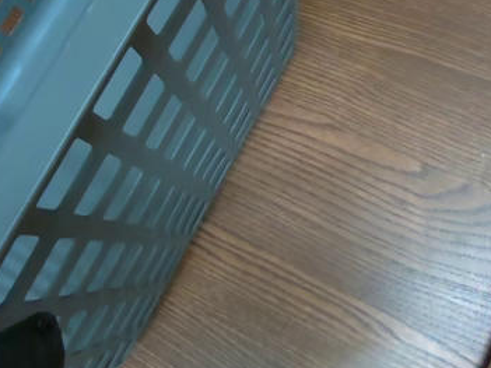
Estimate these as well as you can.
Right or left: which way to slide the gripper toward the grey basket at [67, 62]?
Left.
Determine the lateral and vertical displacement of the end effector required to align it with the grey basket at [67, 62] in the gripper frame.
Left by 69mm; up by 43mm.
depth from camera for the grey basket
Approximately 138mm.
